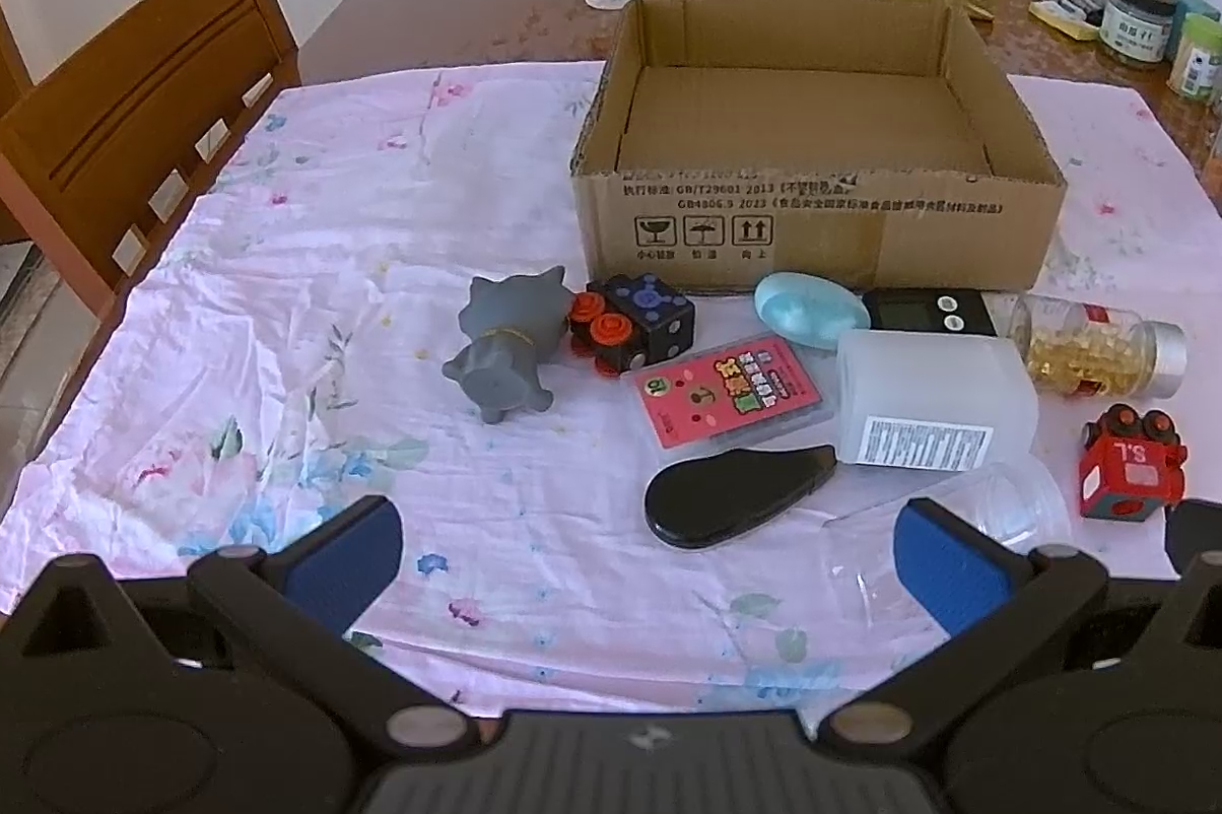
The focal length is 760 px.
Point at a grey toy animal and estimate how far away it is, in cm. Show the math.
Location: (514, 318)
Endpoints: (489, 423), (518, 275)
Size in pixels = sqrt((518 - 489)^2 + (423 - 275)^2) = 151 px
True size: about 7.3 cm
Distance = focal length * true size / size in pixels = 760 * 7.3 / 151 = 36.7 cm
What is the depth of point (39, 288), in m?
1.62
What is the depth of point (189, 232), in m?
0.47
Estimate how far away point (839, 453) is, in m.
0.31
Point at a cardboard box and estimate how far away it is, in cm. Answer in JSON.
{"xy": [858, 144], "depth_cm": 48.2}
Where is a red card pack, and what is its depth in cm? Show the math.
Location: (750, 382)
Endpoints: (648, 415), (802, 366)
Size in pixels = sqrt((802 - 648)^2 + (415 - 366)^2) = 162 px
True size: about 7.8 cm
Distance = focal length * true size / size in pixels = 760 * 7.8 / 162 = 36.6 cm
